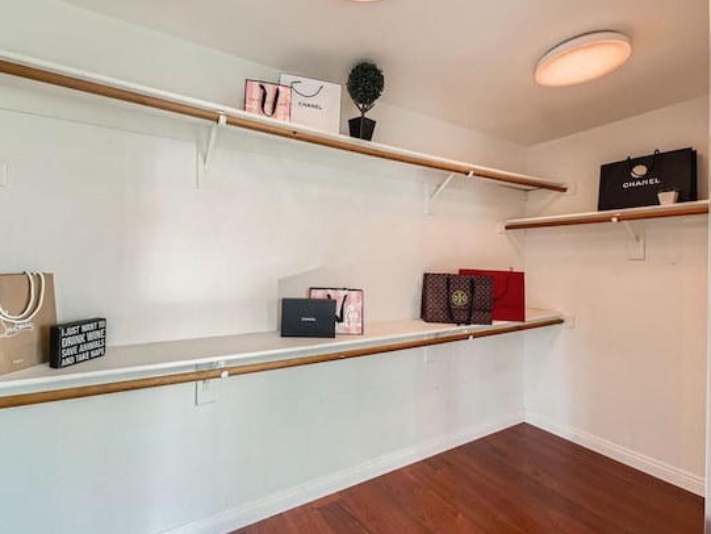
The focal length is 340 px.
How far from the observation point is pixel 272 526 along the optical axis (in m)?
1.51

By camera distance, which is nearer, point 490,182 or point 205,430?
point 205,430

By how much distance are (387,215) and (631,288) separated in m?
1.53

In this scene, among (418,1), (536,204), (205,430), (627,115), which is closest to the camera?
(418,1)

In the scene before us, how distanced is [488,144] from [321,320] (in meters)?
1.79

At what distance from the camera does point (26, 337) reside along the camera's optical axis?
3.26ft

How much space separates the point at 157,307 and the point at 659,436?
8.85 ft

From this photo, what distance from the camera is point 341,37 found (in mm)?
1378

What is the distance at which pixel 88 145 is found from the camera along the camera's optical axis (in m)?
1.21

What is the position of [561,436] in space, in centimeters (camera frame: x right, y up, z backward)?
(139, -114, -240)

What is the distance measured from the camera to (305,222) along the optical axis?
5.57 ft

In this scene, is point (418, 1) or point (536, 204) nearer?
point (418, 1)

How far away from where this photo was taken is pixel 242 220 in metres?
1.52

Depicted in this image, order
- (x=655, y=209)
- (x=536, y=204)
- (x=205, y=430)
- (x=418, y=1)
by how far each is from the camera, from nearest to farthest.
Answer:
1. (x=418, y=1)
2. (x=205, y=430)
3. (x=655, y=209)
4. (x=536, y=204)

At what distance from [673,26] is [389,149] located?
1.12 metres

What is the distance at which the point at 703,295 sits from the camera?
1861mm

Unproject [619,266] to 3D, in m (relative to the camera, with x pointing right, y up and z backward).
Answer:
(1.61, 0.01, -2.18)

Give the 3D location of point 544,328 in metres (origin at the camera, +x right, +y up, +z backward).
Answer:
(1.33, -0.43, -2.50)

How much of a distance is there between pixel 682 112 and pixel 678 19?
0.90m

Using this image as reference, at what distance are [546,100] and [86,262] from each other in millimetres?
2337

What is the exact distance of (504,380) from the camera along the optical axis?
2.51 metres

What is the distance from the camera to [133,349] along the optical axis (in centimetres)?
125
